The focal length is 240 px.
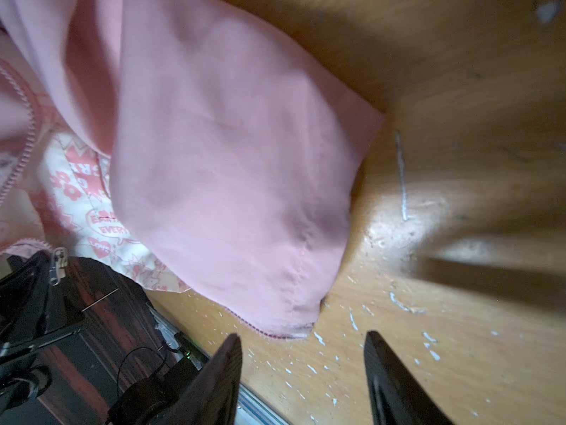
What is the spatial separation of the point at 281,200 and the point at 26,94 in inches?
7.43

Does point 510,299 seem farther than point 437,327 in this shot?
No

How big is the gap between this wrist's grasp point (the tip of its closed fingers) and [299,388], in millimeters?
188

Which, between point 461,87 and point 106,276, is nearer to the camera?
point 461,87

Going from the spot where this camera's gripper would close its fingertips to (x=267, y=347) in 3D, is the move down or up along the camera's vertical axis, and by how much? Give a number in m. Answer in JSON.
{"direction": "down", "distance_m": 0.082}

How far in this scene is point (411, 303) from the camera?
0.347ft

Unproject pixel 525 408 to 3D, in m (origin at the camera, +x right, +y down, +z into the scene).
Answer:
(0.099, 0.075, 0.090)

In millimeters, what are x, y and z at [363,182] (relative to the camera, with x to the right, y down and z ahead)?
(33, -12, 95)

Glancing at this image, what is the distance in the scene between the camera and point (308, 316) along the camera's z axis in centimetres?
13.5

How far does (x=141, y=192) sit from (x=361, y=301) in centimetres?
12.3

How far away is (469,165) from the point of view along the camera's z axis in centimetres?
6.9

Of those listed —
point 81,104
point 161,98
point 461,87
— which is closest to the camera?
point 461,87

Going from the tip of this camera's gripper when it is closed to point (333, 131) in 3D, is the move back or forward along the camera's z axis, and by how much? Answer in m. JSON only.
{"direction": "back", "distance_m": 0.020}

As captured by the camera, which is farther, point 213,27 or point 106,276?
point 106,276

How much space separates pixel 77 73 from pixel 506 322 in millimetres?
206

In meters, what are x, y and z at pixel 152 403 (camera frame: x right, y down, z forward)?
(-0.225, 0.310, 0.431)

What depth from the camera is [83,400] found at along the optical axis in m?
0.658

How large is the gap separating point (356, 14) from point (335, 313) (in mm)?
140

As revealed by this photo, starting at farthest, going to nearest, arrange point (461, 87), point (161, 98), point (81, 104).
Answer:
point (81, 104)
point (161, 98)
point (461, 87)

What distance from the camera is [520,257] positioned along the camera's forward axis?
7.0cm

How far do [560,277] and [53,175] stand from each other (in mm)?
324

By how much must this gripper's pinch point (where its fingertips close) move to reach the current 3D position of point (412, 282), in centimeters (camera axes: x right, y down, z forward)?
(5.1, -2.1, 0.6)

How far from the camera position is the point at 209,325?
0.369 metres

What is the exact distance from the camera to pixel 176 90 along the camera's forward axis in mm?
89

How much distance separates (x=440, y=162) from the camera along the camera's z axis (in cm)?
7.4

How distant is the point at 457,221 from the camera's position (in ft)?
0.256

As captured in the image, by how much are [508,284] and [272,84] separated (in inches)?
3.97
